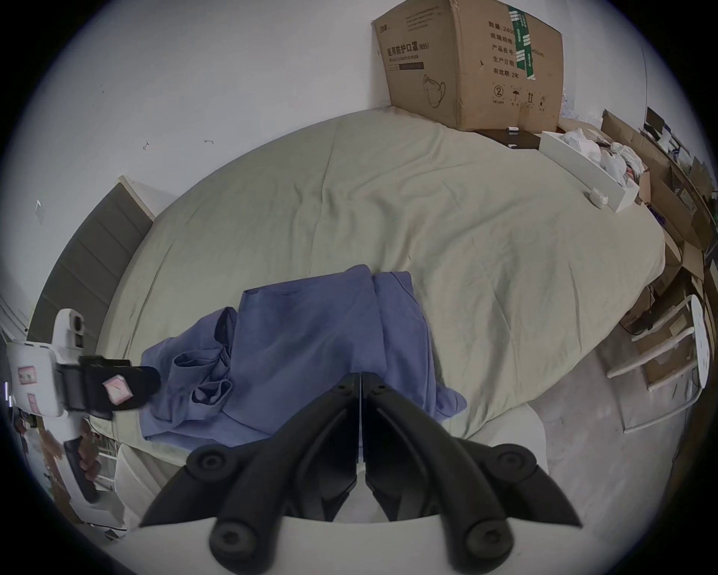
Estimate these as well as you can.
Prompt: Which of these is closer to the viewer: the spot at pixel <400, 266> or the spot at pixel <363, 169>?
Response: The closer one is the spot at pixel <400, 266>.

Prompt: How much is the distance from the spot at pixel <484, 152> to the spot at pixel <414, 379> in mm? No need to be exact.
Response: About 500 mm.

Prompt: Depth estimate for the spot at pixel <484, 152>, please. Answer in mm. No need to be exact.
Response: It's 365 mm away.

Prompt: Which one is deeper in the image, the spot at pixel <272, 343> or the spot at pixel <414, 379>?
Response: The spot at pixel <272, 343> is more distant.

Prompt: Estimate how far from the lens the spot at pixel <446, 289> is. Answer in mm. No need to be exact.
Response: Close to 210 mm.

Prompt: From the viewpoint of this shot, is the spot at pixel <223, 435> under 85 mm away? (Y/N)
Response: N

